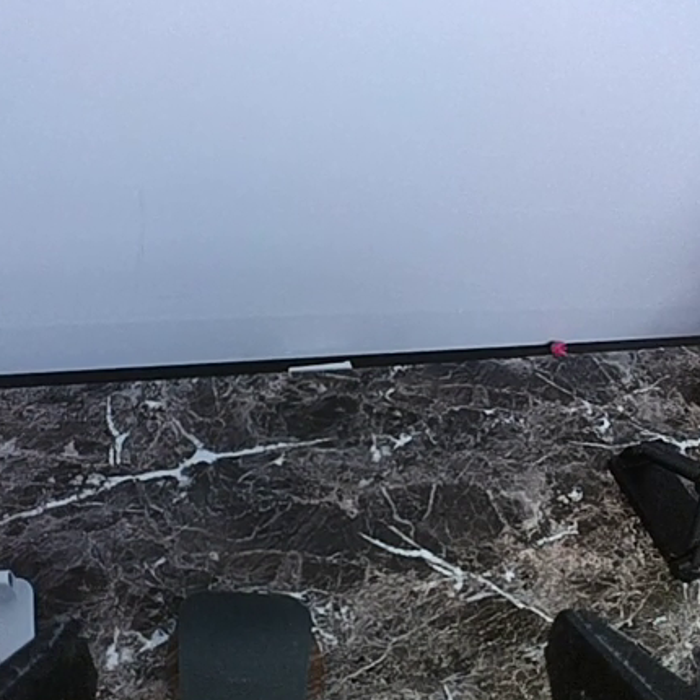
Operator: Before approaching the dark low stand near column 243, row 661, how far must I move horizontally and vertically to be lined up, in cm?
Robot: 3.8 left; 16.1 down
Operator: How far forward until the jaws are level with the dark low stand, in cm?
Robot: 11.0
